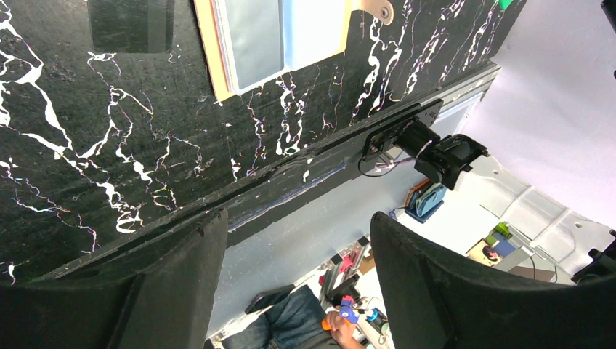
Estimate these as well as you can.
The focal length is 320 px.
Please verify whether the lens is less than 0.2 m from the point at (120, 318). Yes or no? Yes.
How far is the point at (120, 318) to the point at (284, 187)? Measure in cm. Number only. 43.5
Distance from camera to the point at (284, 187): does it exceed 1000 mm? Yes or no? No.
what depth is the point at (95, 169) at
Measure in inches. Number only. 10.9
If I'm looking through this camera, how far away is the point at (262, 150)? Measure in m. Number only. 0.400
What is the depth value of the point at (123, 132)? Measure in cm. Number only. 26.9
